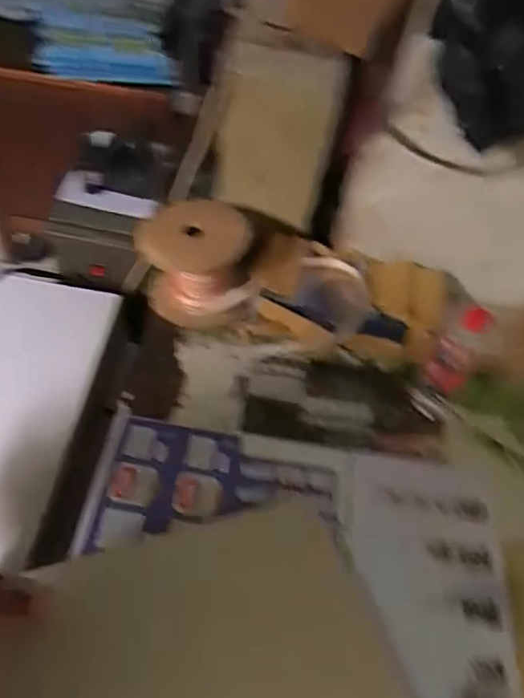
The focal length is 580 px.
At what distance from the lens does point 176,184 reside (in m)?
0.94

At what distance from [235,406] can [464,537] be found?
13.13 inches

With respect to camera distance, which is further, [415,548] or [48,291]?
[48,291]

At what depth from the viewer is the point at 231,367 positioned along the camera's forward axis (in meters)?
0.83

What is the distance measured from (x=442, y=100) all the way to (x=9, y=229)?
1.78 m

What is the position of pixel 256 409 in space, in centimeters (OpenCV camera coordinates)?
(-0.8, 8.4, 79.3)

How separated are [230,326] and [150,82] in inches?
37.77

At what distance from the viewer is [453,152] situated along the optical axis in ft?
2.44

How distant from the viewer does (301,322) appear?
85.1 centimetres

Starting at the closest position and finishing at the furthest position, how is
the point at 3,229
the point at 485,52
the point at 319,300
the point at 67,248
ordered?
the point at 485,52 < the point at 319,300 < the point at 67,248 < the point at 3,229

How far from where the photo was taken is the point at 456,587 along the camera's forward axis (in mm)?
645

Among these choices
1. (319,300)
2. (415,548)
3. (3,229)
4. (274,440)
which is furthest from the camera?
(3,229)

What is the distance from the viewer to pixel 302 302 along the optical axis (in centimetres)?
84.8

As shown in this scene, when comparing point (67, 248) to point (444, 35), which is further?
point (67, 248)

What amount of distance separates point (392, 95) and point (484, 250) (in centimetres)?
29.1

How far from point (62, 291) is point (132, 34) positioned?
3.548 feet

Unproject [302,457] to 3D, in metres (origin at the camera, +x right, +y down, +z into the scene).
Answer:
(0.052, 0.139, 0.733)

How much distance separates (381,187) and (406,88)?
161 mm

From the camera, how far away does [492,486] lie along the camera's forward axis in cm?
72.9

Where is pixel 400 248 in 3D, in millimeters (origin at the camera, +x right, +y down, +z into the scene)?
(213, -152, 925)

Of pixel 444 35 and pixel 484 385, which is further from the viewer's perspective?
pixel 484 385

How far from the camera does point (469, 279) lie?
94.1cm

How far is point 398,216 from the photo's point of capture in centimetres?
87.1
